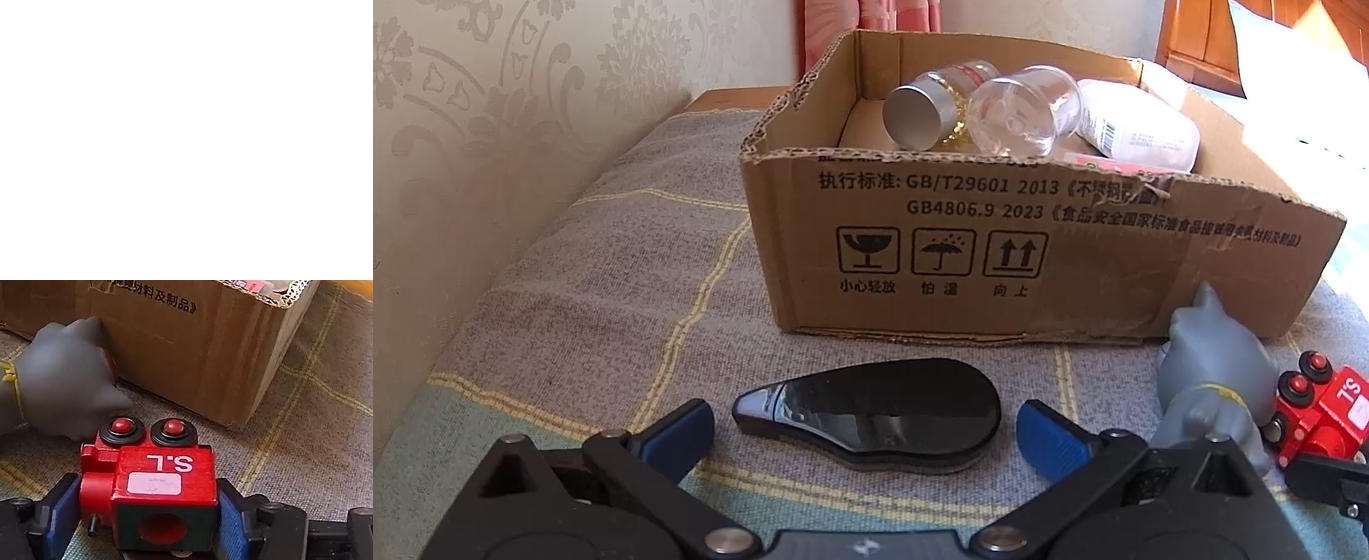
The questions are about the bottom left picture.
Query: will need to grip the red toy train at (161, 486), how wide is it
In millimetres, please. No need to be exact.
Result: 44
